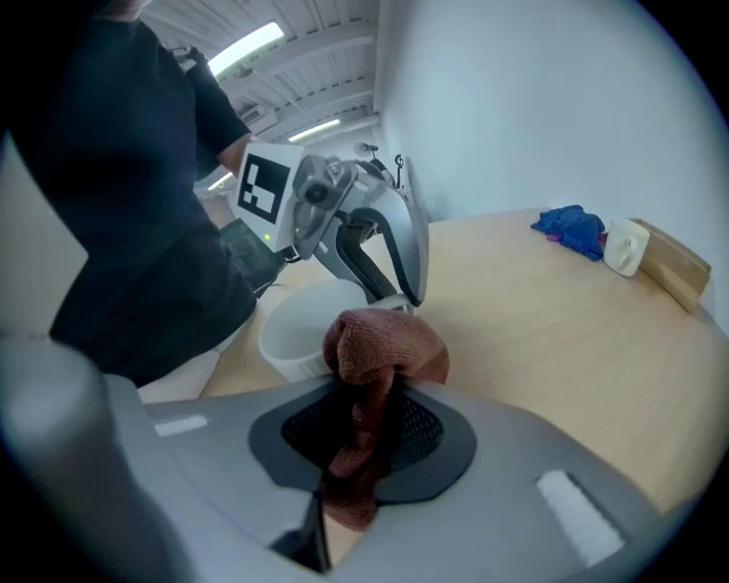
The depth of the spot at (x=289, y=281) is 17.1 in.
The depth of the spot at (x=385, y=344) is 3.6 in.
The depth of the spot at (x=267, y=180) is 4.8 in.
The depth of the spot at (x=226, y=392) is 7.8 in.
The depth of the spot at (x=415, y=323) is 4.4 in.
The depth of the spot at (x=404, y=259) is 5.2 in.
